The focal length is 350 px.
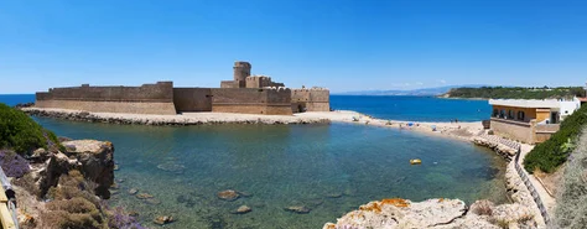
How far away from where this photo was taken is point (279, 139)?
29711 mm

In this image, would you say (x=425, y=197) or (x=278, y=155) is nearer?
(x=425, y=197)

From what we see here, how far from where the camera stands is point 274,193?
1328cm

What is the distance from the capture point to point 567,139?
1334 centimetres

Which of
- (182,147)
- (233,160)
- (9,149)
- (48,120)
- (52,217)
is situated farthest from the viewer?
(48,120)

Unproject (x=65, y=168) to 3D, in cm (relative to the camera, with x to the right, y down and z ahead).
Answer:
(-539, 129, 856)

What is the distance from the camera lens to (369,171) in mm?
17481

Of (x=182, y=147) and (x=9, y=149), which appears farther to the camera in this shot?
(x=182, y=147)

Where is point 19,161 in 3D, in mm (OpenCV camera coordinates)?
(-5522, 955, 7345)

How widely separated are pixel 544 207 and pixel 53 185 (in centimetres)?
1172

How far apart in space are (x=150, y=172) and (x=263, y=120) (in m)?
26.3

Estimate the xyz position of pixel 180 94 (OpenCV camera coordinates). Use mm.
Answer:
(-14875, -2580, 47396)

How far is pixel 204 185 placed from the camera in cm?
1434

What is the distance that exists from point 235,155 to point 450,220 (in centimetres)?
1707

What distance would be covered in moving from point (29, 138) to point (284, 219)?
6.74 m

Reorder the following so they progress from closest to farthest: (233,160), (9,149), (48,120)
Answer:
(9,149) < (233,160) < (48,120)

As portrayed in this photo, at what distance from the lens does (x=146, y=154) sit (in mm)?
21604

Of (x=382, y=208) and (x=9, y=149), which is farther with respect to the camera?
(x=9, y=149)

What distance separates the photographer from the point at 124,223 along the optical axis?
6.82m

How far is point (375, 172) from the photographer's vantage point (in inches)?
677

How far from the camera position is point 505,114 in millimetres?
27002

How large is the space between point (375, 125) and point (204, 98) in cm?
2314

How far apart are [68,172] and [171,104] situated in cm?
3837
